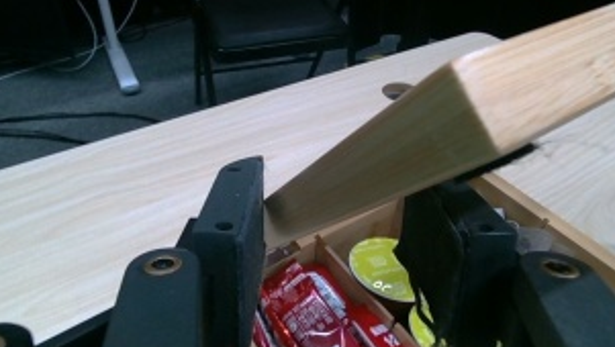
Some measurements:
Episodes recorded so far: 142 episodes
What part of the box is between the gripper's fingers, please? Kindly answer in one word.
Lid
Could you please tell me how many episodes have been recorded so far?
142 episodes
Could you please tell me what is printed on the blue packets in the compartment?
The packets in the compartment are red, not blue.
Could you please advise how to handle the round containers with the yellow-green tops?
Grip them gently around the sides so the tops aren't dented or punctured.
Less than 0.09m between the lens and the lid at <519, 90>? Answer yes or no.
yes
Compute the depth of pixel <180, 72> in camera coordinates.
1.87m
